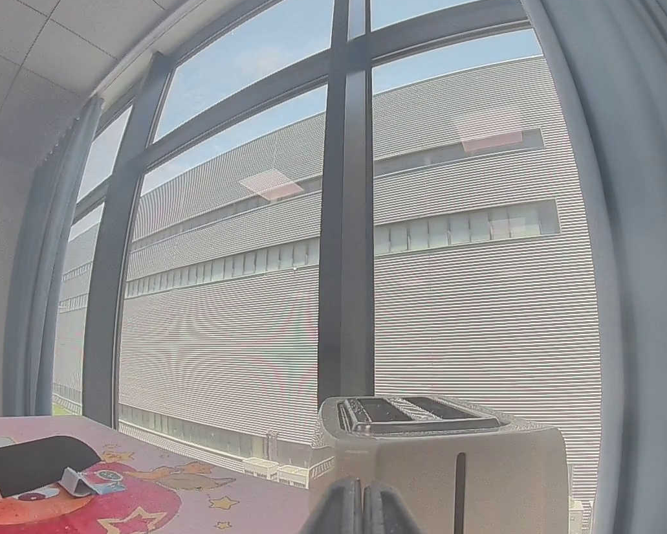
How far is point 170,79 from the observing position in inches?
81.20

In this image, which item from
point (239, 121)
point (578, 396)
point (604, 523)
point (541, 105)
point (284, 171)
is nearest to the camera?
point (604, 523)

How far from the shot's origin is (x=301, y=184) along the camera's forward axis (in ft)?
3.434

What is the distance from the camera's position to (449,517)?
11.3 centimetres

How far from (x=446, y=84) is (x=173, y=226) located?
47.56 inches

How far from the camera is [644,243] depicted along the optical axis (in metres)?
0.387

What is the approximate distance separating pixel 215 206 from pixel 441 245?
2.967 feet

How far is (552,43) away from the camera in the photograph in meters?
0.557

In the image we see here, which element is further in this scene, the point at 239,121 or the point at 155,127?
the point at 155,127

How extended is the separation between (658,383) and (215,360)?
45.97 inches

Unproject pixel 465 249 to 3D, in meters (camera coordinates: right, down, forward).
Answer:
(0.289, -0.043, 0.710)

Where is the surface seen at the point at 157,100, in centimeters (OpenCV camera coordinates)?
(-114.3, -109.2, 198.1)

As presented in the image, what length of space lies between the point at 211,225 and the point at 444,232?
34.82 inches

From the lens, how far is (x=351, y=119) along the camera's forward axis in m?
0.935

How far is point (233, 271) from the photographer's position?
1.129 metres

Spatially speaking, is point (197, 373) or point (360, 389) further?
point (197, 373)

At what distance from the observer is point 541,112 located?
0.704 metres

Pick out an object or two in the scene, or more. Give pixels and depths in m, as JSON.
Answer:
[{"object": "toaster", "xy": [471, 490], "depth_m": 0.117}]
